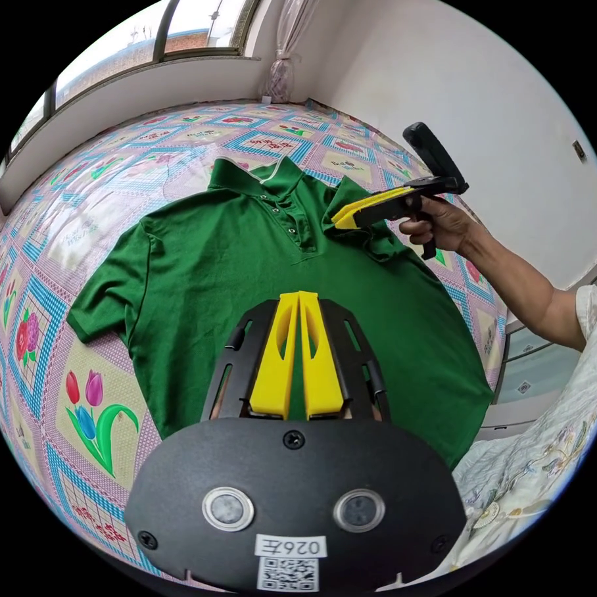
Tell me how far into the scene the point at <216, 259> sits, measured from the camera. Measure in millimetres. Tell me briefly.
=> The point at <216, 259> lies at roughly 247 millimetres from the camera.
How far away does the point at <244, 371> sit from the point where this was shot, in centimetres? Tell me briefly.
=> The distance from the camera to the point at <244, 371> is 7.3 centimetres.
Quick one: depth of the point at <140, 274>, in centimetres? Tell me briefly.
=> From the lens, the point at <140, 274> is about 20.1 centimetres away.
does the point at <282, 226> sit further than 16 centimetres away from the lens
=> yes
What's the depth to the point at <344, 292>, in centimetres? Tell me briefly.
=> From the viewpoint of this photo, the point at <344, 292> is 27.4 centimetres away.
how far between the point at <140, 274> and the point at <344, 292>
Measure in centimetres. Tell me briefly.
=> The straight-line distance between the point at <140, 274> and the point at <344, 292> is 30.0 centimetres.
